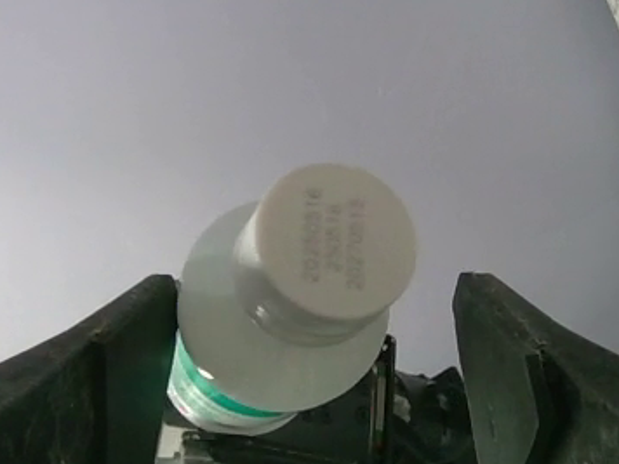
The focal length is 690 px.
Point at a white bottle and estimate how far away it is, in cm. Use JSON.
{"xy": [294, 277], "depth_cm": 10.9}
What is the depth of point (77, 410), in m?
0.089
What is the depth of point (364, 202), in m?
0.119
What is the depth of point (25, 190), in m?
0.670
